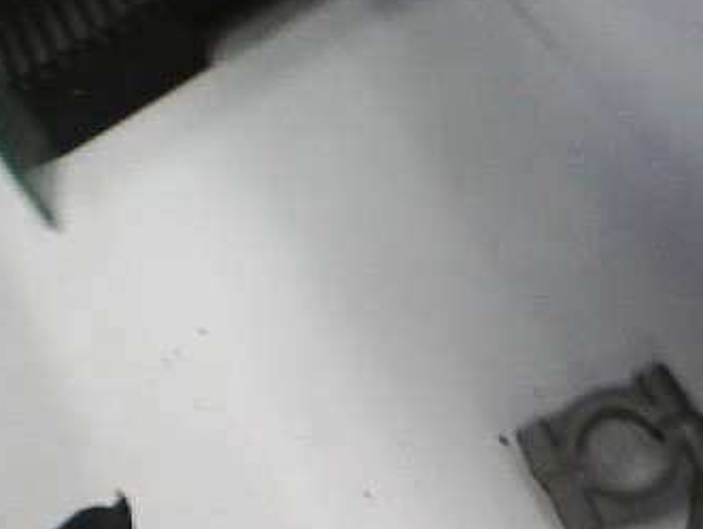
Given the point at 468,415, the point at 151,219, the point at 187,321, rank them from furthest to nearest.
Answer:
1. the point at 151,219
2. the point at 187,321
3. the point at 468,415

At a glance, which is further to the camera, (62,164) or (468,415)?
(62,164)

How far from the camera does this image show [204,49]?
448mm

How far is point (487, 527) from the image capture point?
321mm

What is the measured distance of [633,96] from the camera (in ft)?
1.26

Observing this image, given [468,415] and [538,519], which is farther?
[468,415]

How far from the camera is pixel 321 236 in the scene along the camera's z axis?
15.52 inches

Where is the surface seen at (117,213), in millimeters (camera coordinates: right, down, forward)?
(-94, -21, 428)

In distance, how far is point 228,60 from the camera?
1.483 feet

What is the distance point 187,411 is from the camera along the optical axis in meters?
0.37

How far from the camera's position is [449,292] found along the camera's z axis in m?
0.37

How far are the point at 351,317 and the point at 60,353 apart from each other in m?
0.12

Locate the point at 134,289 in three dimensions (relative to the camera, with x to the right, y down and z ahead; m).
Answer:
(-0.083, 0.010, 0.407)

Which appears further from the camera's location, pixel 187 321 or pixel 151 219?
pixel 151 219

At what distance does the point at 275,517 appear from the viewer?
343 mm

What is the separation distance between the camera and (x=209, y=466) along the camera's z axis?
35.9cm

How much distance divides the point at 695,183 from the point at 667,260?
0.104 feet

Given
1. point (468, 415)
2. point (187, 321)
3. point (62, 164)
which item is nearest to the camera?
point (468, 415)

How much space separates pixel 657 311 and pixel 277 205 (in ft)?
0.49

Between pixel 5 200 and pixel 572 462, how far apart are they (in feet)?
0.88

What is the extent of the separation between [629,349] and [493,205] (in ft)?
0.25

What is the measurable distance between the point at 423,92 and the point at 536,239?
84 millimetres

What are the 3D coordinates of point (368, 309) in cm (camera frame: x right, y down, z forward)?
(0.6, 1.6, 37.3)
